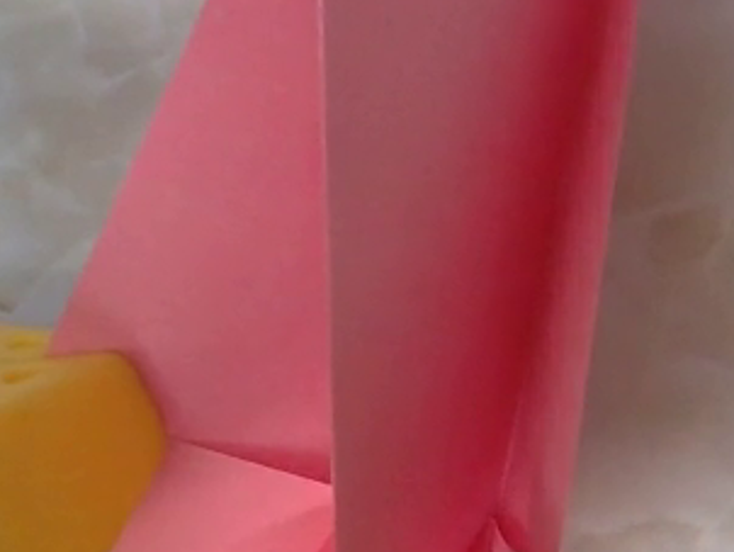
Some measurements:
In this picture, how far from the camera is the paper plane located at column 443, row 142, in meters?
0.108 m
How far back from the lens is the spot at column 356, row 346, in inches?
4.2 in
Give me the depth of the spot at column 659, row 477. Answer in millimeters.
126 mm
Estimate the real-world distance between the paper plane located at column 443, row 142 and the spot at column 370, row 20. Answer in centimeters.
1.6 cm
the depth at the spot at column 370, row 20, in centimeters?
10.1 cm
